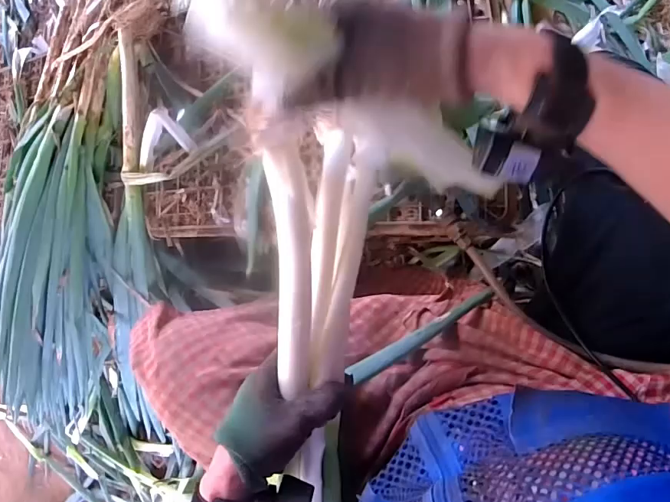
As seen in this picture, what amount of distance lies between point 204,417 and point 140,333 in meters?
0.140

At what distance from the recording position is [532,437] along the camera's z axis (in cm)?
27.7

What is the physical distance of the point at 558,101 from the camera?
0.229m

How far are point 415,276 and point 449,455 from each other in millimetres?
455

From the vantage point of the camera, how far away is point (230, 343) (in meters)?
0.494

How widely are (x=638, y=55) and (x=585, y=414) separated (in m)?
0.750

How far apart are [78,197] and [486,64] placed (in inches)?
27.89

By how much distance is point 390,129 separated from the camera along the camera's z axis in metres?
0.294

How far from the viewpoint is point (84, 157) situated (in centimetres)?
72.6

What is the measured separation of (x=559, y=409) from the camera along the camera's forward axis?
0.306m

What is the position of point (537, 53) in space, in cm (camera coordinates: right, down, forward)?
(11.2, -10.7, 22.4)

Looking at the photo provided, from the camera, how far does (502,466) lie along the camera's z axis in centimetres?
26.3

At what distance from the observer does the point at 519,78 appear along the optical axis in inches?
9.10

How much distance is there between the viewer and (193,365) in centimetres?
46.5

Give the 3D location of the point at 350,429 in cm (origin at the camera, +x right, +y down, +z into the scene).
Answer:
(1.9, 18.8, 47.5)

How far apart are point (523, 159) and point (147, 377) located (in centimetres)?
42.1

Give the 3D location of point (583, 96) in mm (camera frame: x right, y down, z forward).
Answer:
(138, -86, 224)
